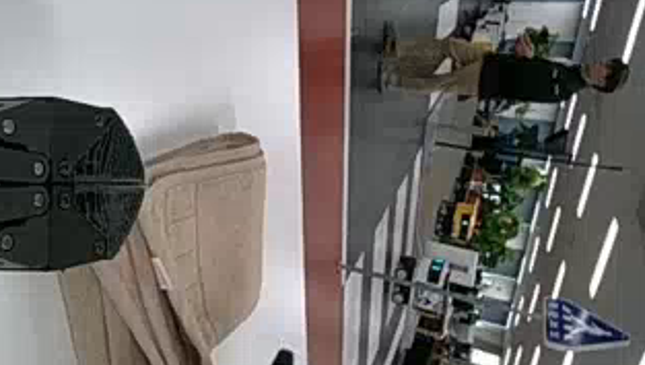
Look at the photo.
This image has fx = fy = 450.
1. Q: distance between the surface at (388, 124) and the surface at (534, 13)?
Around 11.31 metres
2. From the camera, how far is the surface at (534, 13)?
Around 13.46 metres
3. Identify the one closer to the camera: the surface at (613, 192) or the surface at (421, 324).
The surface at (613, 192)
4. Measure how far the surface at (610, 320) and the surface at (161, 116) are from each other.
Around 6.82 metres
